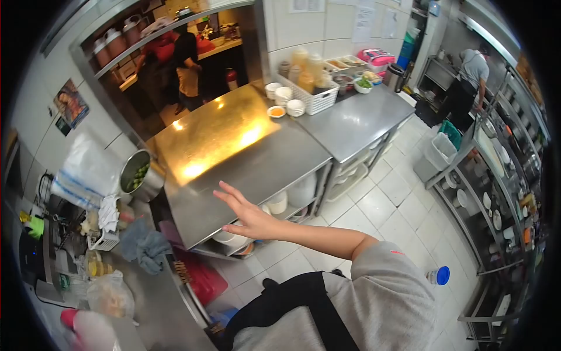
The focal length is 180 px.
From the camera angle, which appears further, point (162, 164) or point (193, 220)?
point (162, 164)

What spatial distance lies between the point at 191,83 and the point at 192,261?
1657mm

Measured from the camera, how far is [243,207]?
33.3 centimetres

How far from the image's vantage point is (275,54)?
672 millimetres

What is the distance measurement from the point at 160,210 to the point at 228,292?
30.68 inches

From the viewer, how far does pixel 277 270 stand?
1.177m

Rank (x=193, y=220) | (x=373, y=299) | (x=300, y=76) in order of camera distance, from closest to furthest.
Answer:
(x=373, y=299) → (x=193, y=220) → (x=300, y=76)

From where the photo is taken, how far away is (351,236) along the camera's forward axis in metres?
0.346

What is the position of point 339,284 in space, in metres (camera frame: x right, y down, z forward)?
(0.082, 0.143, 0.213)

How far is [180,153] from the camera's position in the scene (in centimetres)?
67.4

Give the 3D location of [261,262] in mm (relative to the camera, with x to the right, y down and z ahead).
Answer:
(-141, 579, 1204)

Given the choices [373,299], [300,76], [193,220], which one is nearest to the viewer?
[373,299]

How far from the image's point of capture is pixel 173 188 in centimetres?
60.3

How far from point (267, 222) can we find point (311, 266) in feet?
3.355

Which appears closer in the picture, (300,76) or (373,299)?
(373,299)

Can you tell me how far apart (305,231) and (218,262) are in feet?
3.595

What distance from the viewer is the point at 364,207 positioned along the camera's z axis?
4.491ft

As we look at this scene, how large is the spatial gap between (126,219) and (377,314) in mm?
808

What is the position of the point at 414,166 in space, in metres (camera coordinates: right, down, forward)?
(1.326, -0.158, 1.413)

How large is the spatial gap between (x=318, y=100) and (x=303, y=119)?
108mm

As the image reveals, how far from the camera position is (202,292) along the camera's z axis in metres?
0.749

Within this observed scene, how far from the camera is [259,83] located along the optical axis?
0.771 meters
